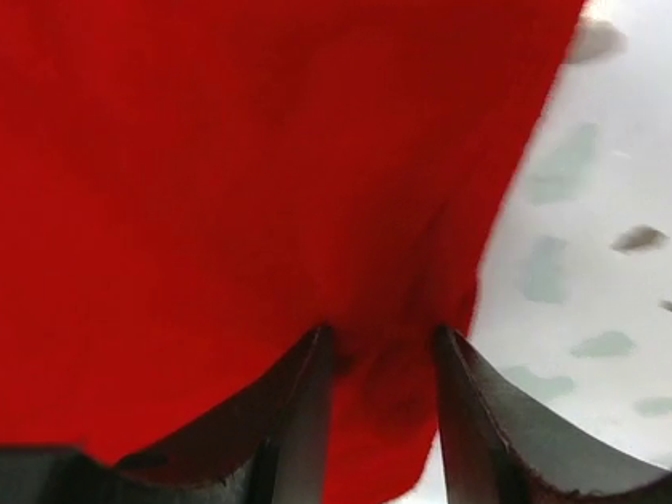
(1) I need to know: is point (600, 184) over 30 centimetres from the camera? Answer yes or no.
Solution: no
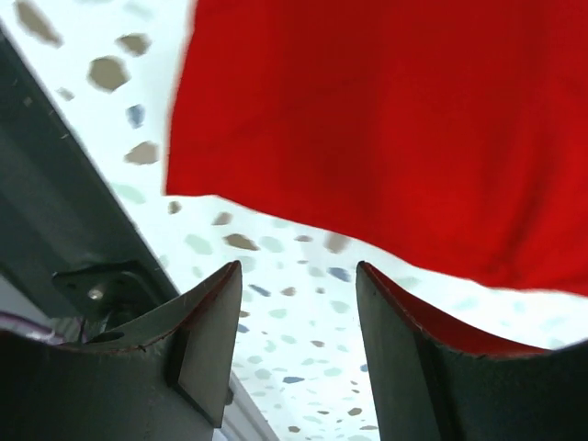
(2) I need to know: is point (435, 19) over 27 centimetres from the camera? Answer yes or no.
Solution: no
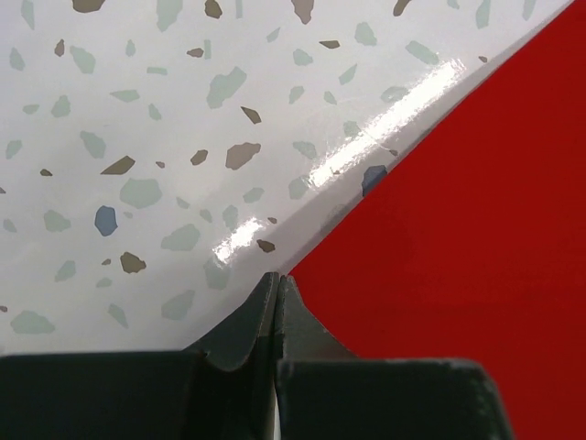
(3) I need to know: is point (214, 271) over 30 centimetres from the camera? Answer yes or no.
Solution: no
